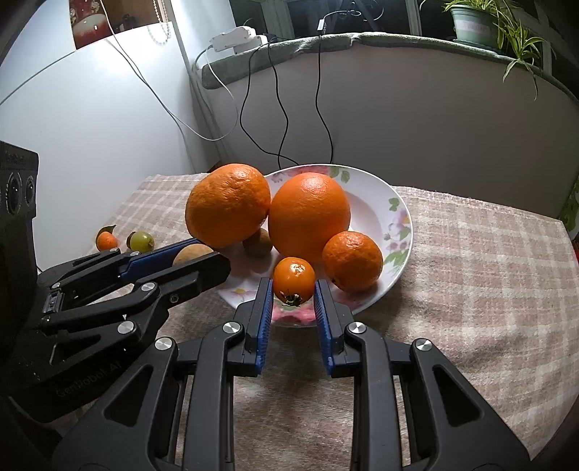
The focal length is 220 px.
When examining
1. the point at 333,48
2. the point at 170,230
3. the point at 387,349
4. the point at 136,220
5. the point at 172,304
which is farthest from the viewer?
the point at 333,48

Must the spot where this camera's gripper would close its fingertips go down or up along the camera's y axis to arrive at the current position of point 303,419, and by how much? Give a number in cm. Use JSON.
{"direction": "down", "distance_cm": 8.5}

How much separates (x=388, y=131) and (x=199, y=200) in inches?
18.17

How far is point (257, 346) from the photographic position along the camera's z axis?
7.2 cm

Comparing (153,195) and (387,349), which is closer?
(387,349)

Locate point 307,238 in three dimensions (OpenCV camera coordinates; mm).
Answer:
(11, 6, 150)

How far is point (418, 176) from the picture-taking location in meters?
0.489

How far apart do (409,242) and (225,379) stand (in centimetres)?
14.5

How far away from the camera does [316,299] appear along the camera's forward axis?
10.9 centimetres

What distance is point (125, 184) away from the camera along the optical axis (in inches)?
16.20

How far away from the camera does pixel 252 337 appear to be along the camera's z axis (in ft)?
0.243

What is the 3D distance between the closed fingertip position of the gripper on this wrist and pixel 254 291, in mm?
44

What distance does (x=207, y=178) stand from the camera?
158mm

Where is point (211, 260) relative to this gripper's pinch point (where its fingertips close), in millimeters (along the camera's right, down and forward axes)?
(-43, -20, -16)

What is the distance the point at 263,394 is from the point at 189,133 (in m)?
0.655

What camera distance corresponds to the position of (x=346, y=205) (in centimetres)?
16.1

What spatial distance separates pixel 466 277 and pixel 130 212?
19.67 inches

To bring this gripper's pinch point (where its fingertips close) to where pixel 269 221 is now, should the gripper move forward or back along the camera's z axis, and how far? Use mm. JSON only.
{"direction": "forward", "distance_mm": 37}

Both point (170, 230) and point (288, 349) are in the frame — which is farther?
point (170, 230)

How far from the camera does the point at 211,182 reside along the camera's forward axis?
15.0 centimetres

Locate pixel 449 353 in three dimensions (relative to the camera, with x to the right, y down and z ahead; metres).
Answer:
(0.111, 0.088, 0.109)

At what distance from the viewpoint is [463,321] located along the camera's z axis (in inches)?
4.78

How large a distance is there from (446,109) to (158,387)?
56.5cm

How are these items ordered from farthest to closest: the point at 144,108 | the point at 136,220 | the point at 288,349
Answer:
1. the point at 144,108
2. the point at 136,220
3. the point at 288,349

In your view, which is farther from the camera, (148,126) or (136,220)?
(148,126)

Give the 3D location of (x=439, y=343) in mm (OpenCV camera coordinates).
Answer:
(106, 81, 117)

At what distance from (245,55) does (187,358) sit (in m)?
0.590
